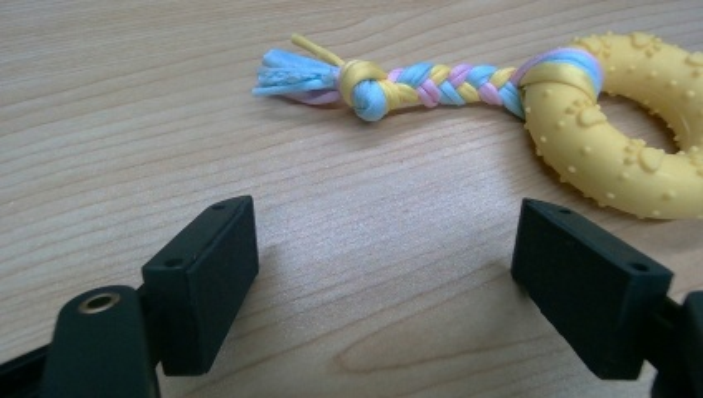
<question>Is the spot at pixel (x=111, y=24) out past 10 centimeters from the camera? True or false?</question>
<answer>True.</answer>
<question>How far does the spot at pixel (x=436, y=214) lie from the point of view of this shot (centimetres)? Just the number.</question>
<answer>11.2</answer>
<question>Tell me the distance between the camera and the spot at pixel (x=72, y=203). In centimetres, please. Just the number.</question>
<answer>11.3</answer>
